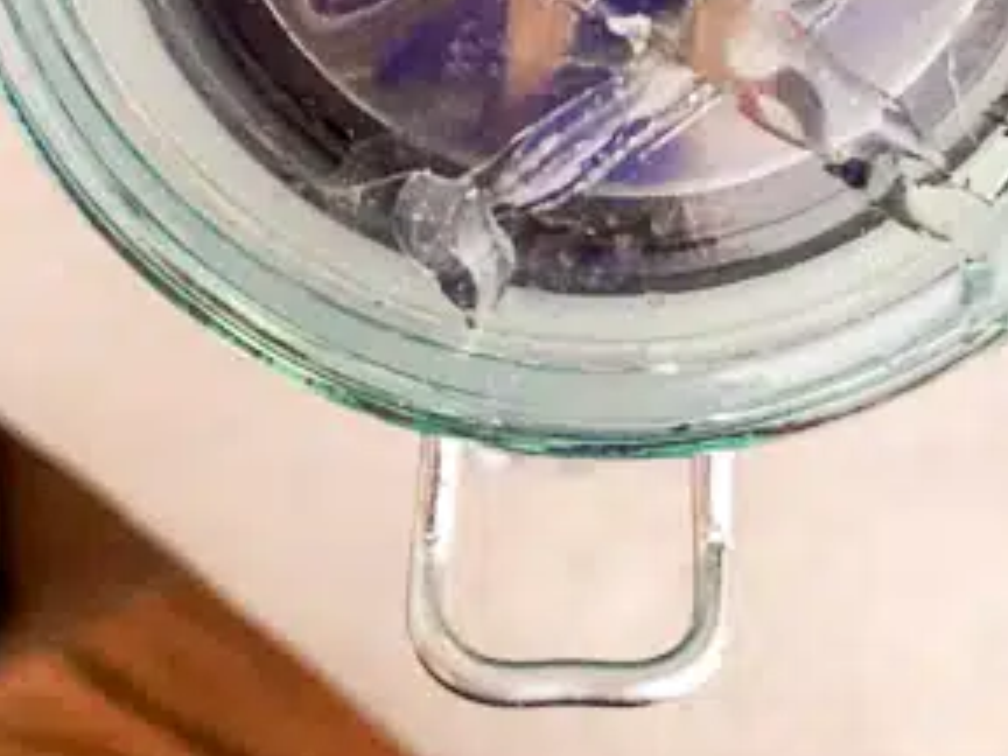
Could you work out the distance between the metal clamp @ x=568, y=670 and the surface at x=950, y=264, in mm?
48
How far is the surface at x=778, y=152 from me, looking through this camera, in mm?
281
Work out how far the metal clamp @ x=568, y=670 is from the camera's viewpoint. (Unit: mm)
279
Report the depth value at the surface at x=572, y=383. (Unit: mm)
270
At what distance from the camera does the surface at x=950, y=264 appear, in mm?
271
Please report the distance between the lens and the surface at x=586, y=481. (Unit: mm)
309
